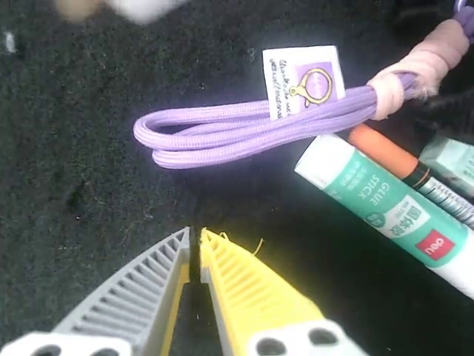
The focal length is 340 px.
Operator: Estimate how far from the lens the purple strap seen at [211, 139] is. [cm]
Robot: Roughly 13.1 cm from the viewpoint.
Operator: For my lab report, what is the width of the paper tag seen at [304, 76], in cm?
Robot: 3.1 cm wide.
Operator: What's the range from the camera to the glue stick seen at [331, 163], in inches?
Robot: The glue stick seen at [331, 163] sits about 4.9 in away.
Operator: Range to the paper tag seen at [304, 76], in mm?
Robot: Approximately 138 mm.
